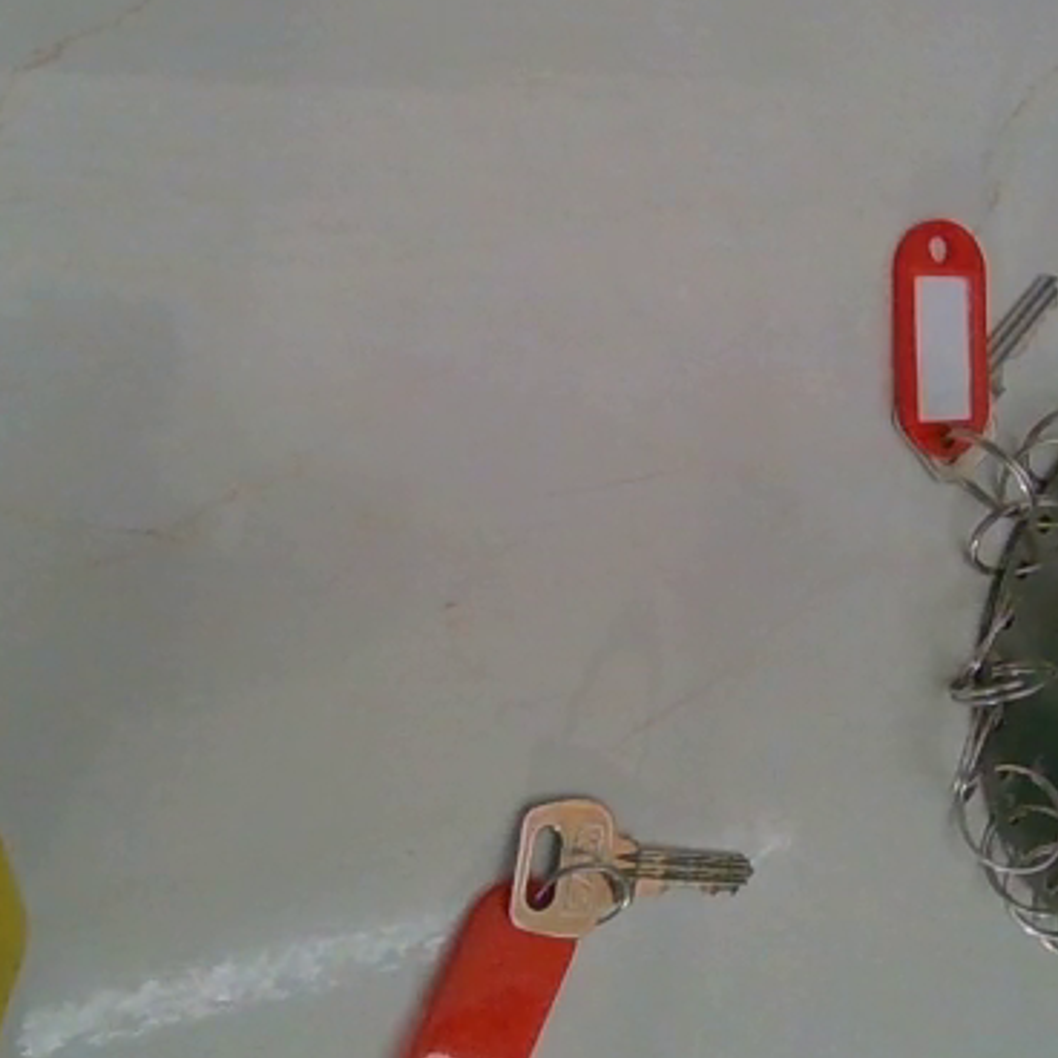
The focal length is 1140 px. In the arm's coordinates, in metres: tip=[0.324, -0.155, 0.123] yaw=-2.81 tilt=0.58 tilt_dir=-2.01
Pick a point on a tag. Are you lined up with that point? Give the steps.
Tag: at (498, 978)
Spot straight below the gripper: (320, 645)
Error right in the picture: about 0.029 m
Error up in the picture: about -0.063 m
Picture right, in the arm's axes = (cos(yaw), sin(yaw)) = (cos(-2.81), sin(-2.81)) = (-0.946, -0.326)
Picture up, in the arm's axes = (-sin(yaw), cos(yaw)) = (0.326, -0.946)
Move = error right * picture right + error up * picture up = 0.029 * (-0.946, -0.326) + (-0.063) * (0.326, -0.946) = (-0.048, 0.050) m
Goal = tip + move = (0.324, -0.155) + (-0.048, 0.050) = (0.276, -0.105) m
Distance to move = sqrt((-0.048)^2 + 0.050^2) = 0.069 m
Lined up (within 0.02 m)? 0.069 >= 0.02, so no
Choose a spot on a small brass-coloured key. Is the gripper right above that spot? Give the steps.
Small brass-coloured key: at (582, 869)
Spot straight below the gripper: (320, 645)
Error right in the picture: about 0.047 m
Error up in the picture: about -0.046 m
Picture right, in the arm's axes = (cos(yaw), sin(yaw)) = (cos(-2.81), sin(-2.81)) = (-0.946, -0.326)
Picture up, in the arm's axes = (-sin(yaw), cos(yaw)) = (0.326, -0.946)
Move = error right * picture right + error up * picture up = 0.047 * (-0.946, -0.326) + (-0.046) * (0.326, -0.946) = (-0.059, 0.028) m
Goal = tip + move = (0.324, -0.155) + (-0.059, 0.028) = (0.265, -0.127) m
Distance to move = sqrt((-0.059)^2 + 0.028^2) = 0.065 m
Lined up (within 0.02 m)? 0.065 >= 0.02, so no
